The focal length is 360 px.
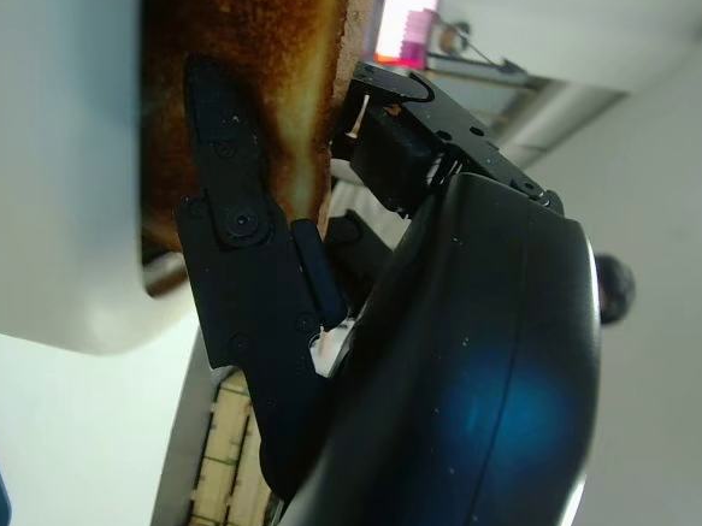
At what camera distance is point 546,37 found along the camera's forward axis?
2851 mm

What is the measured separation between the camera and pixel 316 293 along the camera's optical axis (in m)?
0.077

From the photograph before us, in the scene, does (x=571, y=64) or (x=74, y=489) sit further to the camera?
(x=571, y=64)

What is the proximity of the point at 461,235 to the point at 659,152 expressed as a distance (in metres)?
3.808

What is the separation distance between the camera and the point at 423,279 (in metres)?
0.065

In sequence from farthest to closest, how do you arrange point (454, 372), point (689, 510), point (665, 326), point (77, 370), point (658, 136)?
point (658, 136)
point (665, 326)
point (689, 510)
point (77, 370)
point (454, 372)

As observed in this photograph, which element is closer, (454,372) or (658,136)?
(454,372)

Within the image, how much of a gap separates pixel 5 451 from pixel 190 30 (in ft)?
1.085

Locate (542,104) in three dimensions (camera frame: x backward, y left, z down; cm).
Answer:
(-372.0, -196.1, -163.0)

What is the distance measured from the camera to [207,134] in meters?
0.079

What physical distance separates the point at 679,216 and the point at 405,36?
98.60 inches

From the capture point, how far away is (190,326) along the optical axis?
0.529m

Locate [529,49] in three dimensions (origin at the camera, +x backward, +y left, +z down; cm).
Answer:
(-296.6, -146.5, -175.4)

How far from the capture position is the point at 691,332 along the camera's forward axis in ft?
7.882

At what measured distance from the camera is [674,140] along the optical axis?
2.774m

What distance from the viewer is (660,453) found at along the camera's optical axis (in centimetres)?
241.5

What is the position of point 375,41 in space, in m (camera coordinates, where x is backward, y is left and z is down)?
(-1.456, -0.098, -0.902)

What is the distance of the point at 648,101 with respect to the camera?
3.078 m

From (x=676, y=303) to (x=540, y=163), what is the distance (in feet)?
7.484

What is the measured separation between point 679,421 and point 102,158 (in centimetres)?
331.8

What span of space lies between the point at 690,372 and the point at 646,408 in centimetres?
39.4

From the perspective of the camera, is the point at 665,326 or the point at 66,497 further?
the point at 665,326

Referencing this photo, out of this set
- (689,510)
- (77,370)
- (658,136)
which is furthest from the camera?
(658,136)
